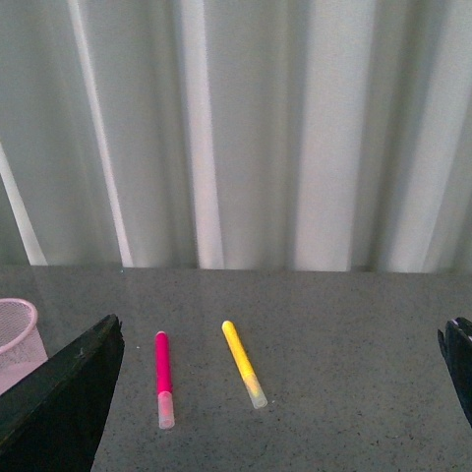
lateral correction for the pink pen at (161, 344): Left
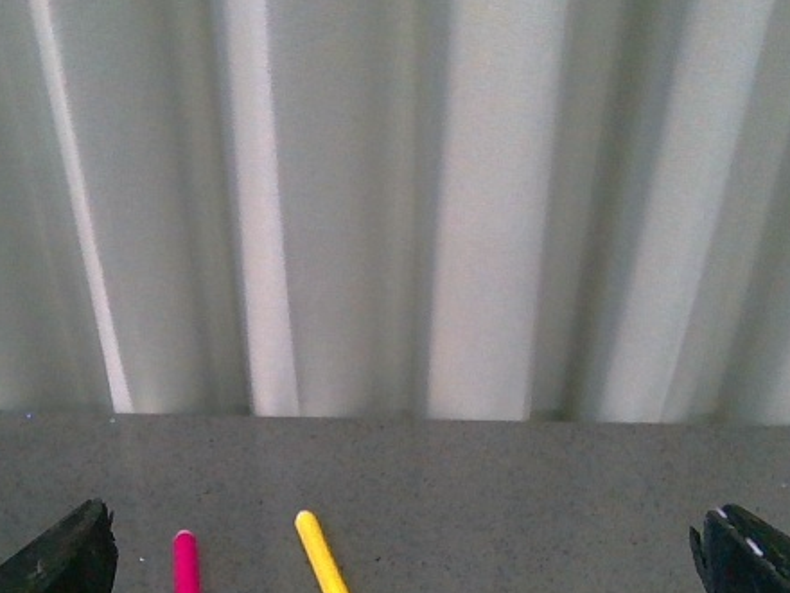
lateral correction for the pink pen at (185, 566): Left
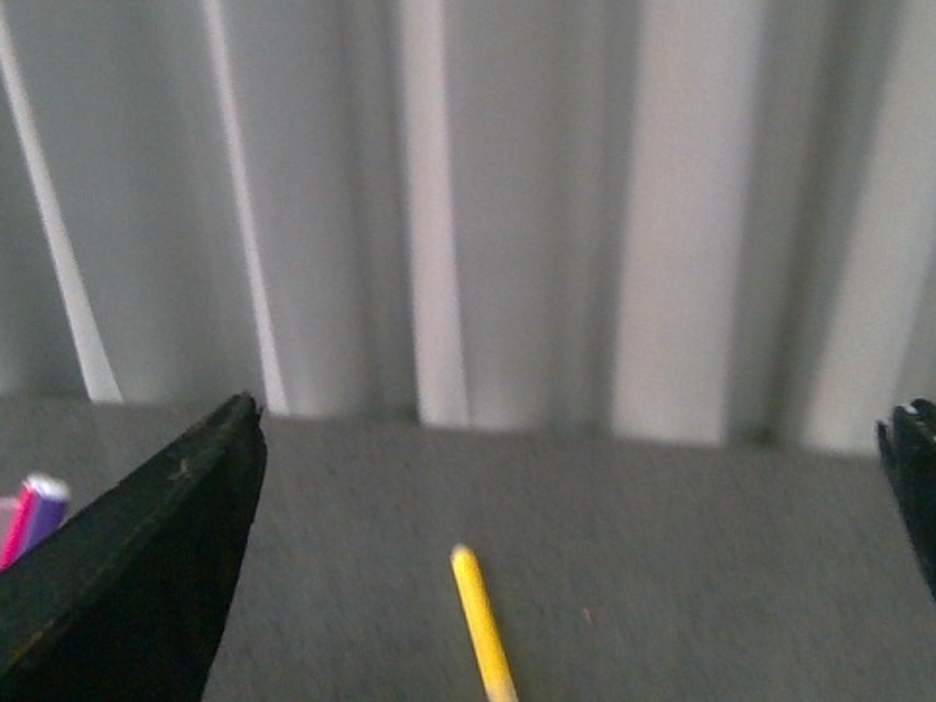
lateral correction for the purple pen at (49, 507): Left
